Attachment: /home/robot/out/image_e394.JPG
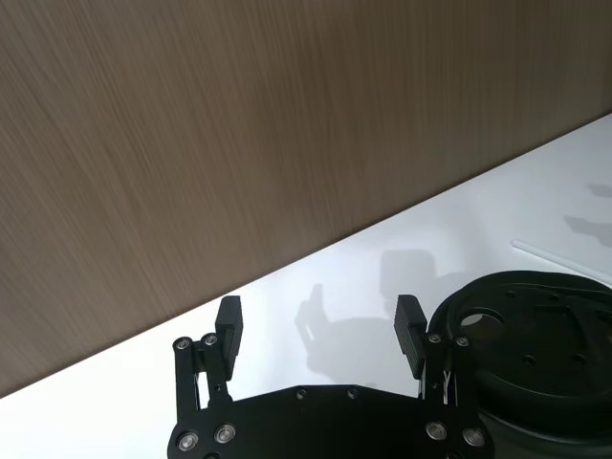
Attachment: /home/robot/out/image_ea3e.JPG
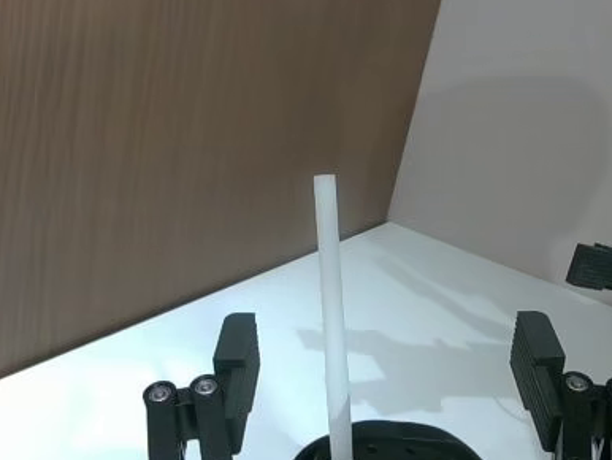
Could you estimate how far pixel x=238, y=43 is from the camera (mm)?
500
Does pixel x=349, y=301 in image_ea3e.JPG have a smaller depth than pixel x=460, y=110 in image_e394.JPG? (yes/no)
no
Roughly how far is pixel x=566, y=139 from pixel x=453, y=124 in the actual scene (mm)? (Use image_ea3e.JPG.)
153
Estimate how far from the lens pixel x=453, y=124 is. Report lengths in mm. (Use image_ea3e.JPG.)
838
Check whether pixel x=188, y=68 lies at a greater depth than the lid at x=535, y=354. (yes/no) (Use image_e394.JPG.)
yes
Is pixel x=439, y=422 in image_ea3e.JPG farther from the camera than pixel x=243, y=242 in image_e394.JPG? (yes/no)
yes
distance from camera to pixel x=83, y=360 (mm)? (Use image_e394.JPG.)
359
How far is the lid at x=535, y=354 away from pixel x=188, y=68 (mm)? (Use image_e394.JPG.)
309
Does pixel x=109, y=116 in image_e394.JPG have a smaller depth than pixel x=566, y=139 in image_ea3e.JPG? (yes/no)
yes
